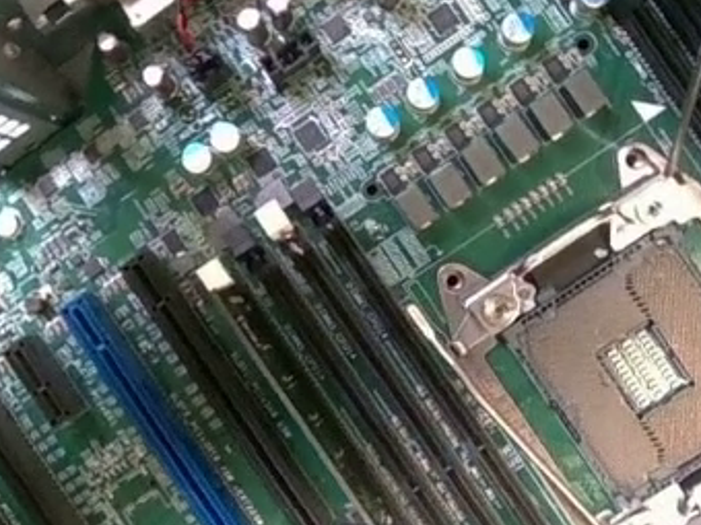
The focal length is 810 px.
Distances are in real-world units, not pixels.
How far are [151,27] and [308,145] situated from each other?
51 mm

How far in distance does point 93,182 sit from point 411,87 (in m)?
0.090

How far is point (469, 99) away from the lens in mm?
219

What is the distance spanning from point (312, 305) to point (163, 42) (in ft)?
0.269

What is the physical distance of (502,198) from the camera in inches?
8.59

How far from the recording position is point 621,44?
0.218 meters

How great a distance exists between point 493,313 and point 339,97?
0.071 meters

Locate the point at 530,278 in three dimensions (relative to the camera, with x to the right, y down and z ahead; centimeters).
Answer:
(4.7, 0.5, 21.6)

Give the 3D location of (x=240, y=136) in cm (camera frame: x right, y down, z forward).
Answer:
(-2.9, -3.3, 21.4)

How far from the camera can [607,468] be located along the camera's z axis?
0.701ft

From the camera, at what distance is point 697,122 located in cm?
21.1

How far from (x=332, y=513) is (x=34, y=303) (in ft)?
0.331

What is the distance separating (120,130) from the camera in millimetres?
224

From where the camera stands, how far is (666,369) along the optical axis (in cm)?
21.5

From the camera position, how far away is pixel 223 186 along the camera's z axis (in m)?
0.222

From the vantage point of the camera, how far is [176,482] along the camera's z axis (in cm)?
21.1

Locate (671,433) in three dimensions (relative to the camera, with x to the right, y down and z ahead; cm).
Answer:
(8.4, 4.5, 21.4)

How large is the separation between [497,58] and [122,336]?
0.413 ft
